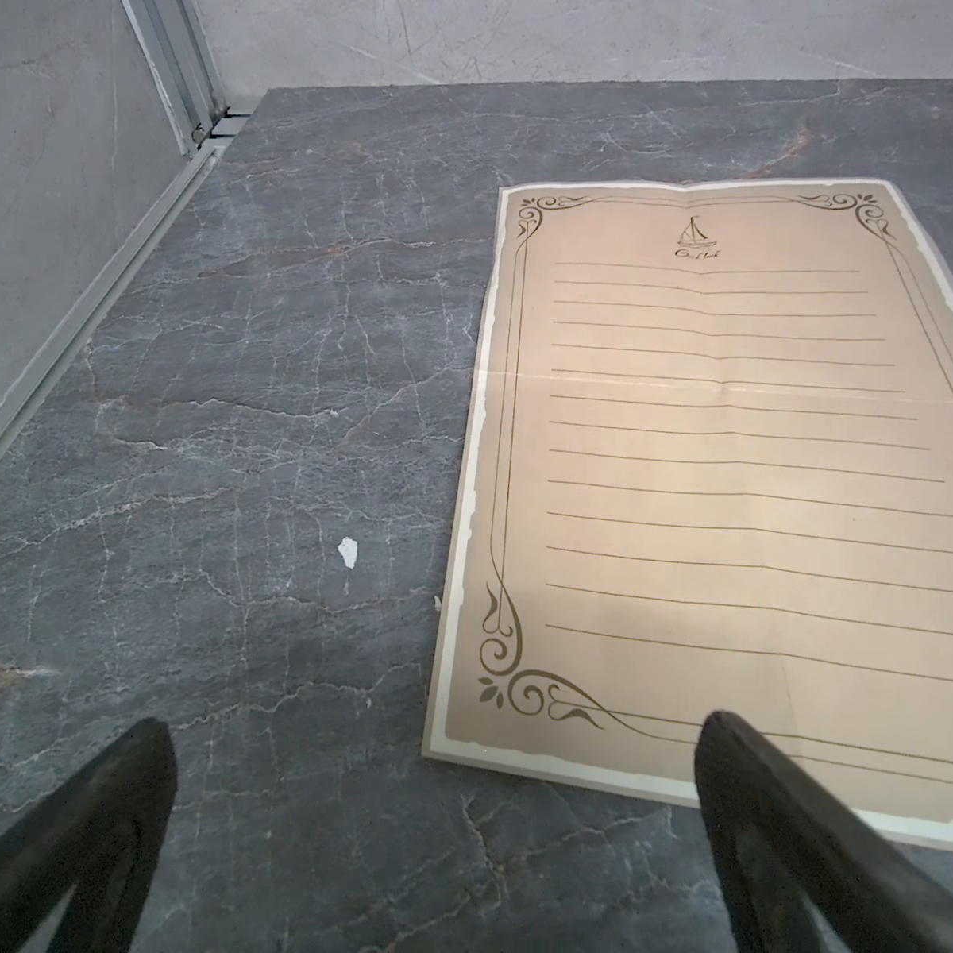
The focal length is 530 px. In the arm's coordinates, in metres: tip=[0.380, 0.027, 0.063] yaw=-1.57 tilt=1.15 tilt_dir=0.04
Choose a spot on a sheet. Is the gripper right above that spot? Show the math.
Sheet: at (766, 521)
Where the gripper would land: (447, 805)
Gap right in the picture ≈ 0.104 m
Gap up in the picture ≈ 0.070 m
Picture right, in the arm's axes = (cos(yaw), sin(yaw)) = (cos(-1.57), sin(-1.57)) = (0.001, -1.000)
Picture up, in the arm's axes = (-sin(yaw), cos(yaw)) = (1.000, 0.001)
Move = gap right · picture right + gap up · picture up = 0.104 · (0.001, -1.000) + 0.070 · (1.000, 0.001) = (0.070, -0.104) m
Goal = tip + move = (0.380, 0.027) + (0.070, -0.104) = (0.450, -0.077) m
Length of the move = √(0.070² + (-0.104)²) = 0.125 m
Lined up (within 0.02 m)? 0.125 ≥ 0.02, so no
